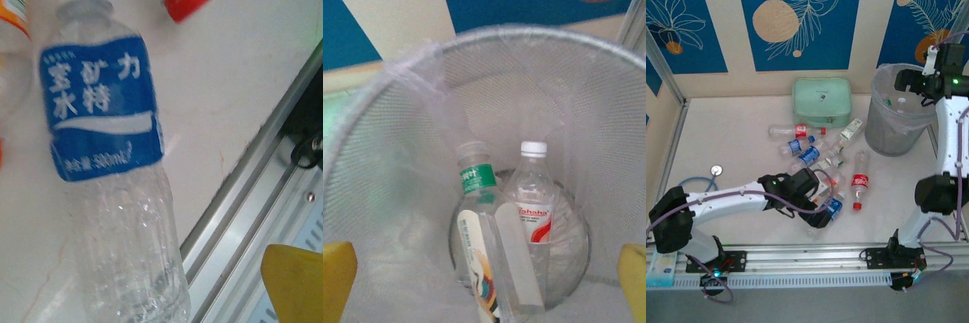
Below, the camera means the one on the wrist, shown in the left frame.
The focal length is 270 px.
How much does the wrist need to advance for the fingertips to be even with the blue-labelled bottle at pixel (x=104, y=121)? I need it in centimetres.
5.2 cm
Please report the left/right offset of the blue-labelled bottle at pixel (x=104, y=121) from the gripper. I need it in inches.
Left 0.5 in
